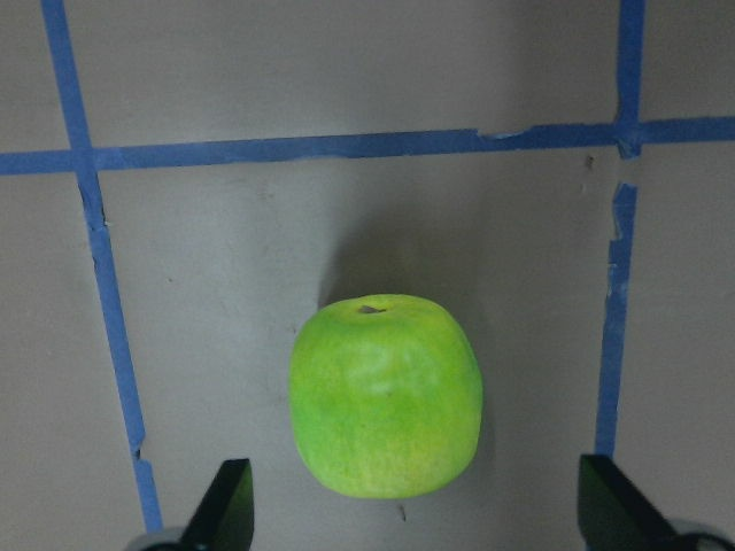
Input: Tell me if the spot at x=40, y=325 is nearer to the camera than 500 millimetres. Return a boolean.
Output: True
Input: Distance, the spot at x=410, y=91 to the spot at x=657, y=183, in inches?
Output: 4.4 inches.
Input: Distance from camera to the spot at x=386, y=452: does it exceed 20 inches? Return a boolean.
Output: False
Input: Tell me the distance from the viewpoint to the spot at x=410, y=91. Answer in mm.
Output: 222 millimetres.
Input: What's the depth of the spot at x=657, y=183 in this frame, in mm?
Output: 228 millimetres.
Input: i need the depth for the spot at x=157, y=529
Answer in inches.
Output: 11.7 inches.
